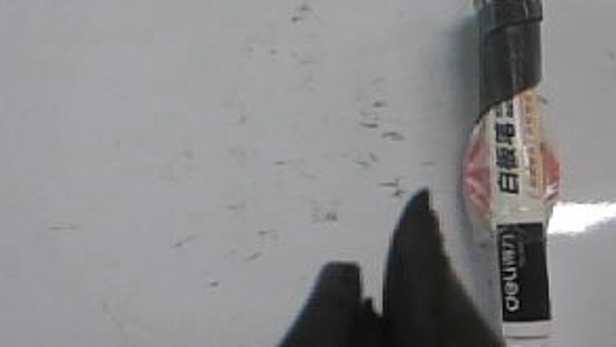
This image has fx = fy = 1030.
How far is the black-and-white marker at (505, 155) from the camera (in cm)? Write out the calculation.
True size ≈ 2.7 cm
Endpoints: (465, 155), (556, 155)
Size in pixels = 556 - 465 = 91 px
Depth = focal length · true size / size in pixels = 1030 · 2.7 / 91 = 30.6 cm
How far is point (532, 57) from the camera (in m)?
0.306
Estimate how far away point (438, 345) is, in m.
0.097
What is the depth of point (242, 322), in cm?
32.3
